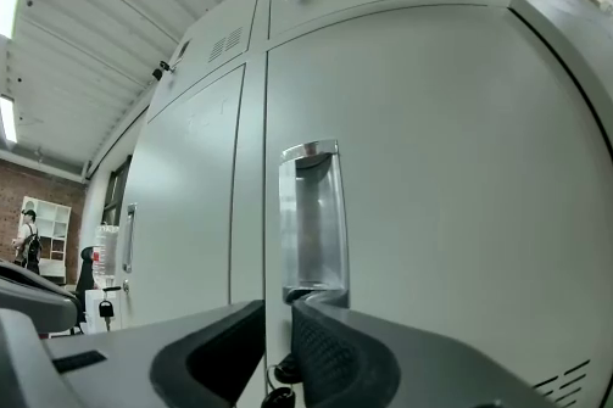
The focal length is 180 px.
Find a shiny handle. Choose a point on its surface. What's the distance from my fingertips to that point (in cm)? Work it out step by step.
Where the fingertips would meet: at (269, 292), depth ≈ 10.7 cm
Shiny handle: at (312, 221), depth ≈ 11.0 cm
Forward = object depth - fingertip depth = 11.0 - 10.7 = 0.3 cm
Right of the fingertips ≈ 2.6 cm
Down from the fingertips ≈ -4.4 cm
Total distance = sqrt(forward^2 + right^2 + down^2) = sqrt(0.3^2 + 2.6^2 + (-4.4)^2) = 5.1 cm
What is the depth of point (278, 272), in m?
0.113
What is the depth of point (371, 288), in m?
0.087
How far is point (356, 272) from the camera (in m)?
0.092
